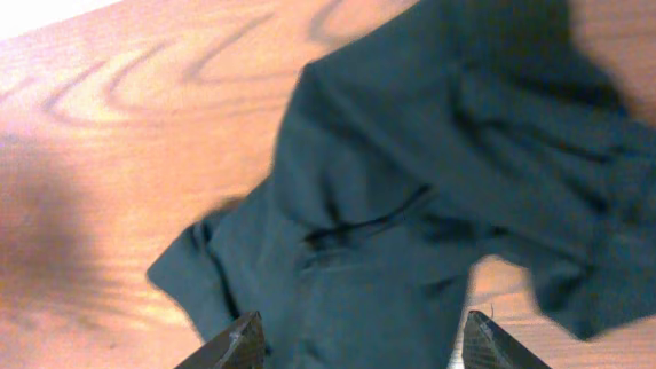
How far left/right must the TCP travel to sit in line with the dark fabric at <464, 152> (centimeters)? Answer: 7.4 centimeters right
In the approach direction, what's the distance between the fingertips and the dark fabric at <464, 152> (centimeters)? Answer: 19.5 centimeters
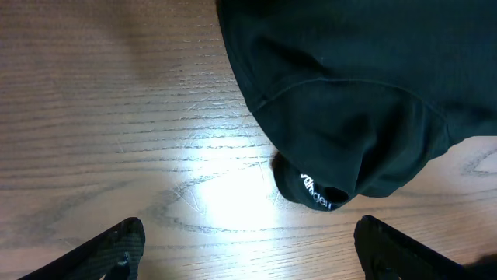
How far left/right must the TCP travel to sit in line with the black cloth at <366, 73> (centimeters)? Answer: 8.7 centimeters right
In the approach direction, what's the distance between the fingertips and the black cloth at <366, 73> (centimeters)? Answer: 12.0 centimeters
